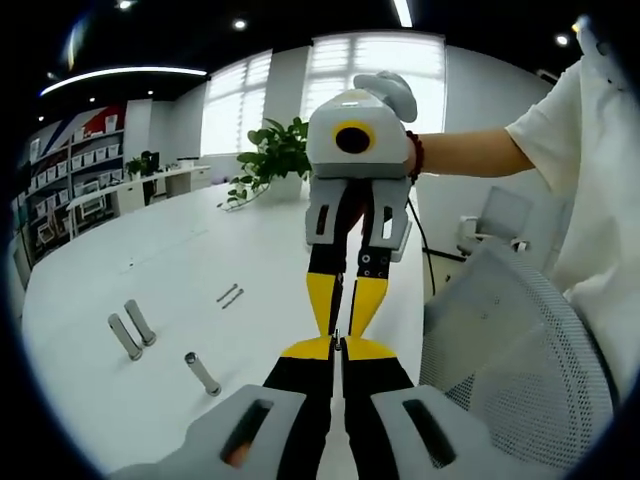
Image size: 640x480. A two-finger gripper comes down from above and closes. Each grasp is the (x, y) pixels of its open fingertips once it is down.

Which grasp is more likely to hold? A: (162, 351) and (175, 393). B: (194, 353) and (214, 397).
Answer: B

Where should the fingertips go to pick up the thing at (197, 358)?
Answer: [[201, 391], [206, 360]]

